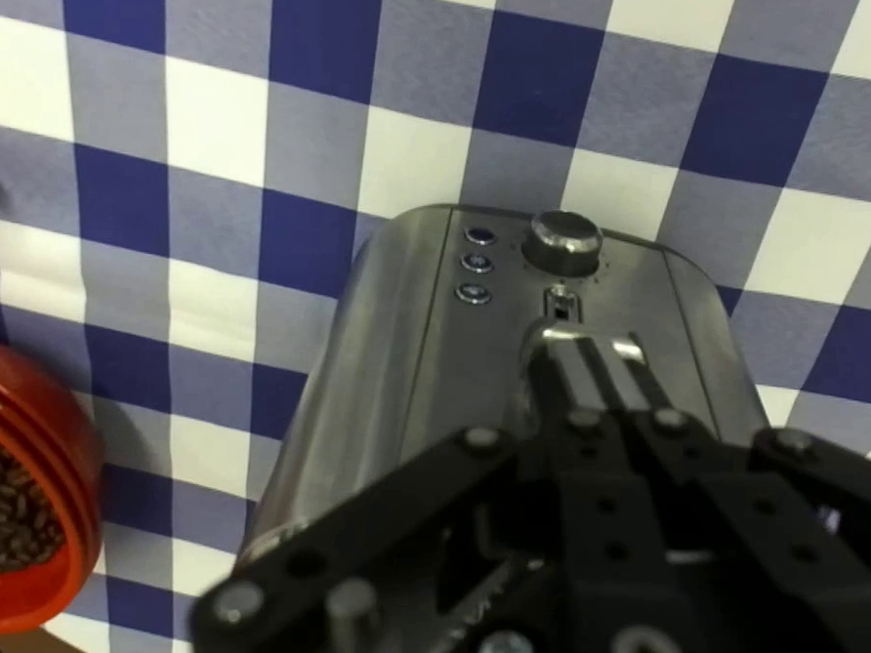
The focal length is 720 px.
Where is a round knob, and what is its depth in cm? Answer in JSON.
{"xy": [564, 242], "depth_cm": 23.4}
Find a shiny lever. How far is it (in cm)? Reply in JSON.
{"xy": [561, 296], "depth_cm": 22.7}
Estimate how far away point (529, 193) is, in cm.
28.6
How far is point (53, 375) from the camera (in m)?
0.345
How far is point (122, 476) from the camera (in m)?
0.384
